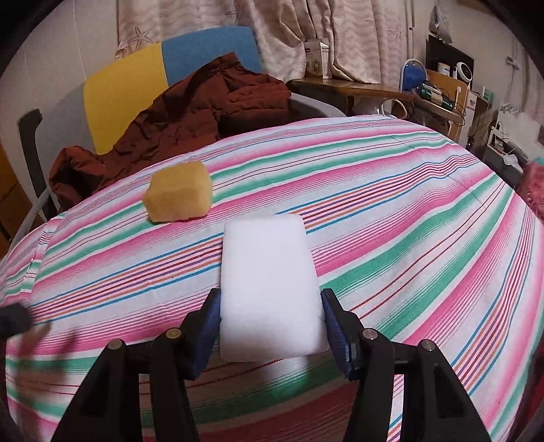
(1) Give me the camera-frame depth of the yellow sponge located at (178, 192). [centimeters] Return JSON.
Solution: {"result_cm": 17.0}
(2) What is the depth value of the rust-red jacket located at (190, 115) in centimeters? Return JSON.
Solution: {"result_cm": 61.2}
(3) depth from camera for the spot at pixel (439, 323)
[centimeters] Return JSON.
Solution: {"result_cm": 9.5}
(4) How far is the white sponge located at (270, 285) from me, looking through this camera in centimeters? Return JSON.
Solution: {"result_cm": 11.5}
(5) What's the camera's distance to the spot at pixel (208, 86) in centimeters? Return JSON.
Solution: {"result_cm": 57.9}
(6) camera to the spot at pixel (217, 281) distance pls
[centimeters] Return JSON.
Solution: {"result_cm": 14.1}
